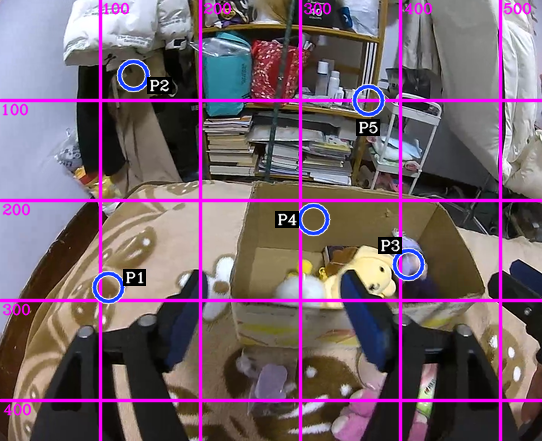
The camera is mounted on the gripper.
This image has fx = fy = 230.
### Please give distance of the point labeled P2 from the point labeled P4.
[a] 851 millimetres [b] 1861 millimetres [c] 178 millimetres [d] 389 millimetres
a

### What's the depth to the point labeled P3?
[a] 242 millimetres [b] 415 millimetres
a

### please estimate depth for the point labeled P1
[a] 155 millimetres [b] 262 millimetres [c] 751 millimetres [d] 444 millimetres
b

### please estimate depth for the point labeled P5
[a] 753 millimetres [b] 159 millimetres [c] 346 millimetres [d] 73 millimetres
a

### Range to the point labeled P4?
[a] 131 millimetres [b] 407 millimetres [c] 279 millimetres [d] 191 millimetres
c

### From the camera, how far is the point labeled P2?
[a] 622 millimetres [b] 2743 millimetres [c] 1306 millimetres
a

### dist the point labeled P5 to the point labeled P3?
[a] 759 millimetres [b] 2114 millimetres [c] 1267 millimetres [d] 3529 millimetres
a

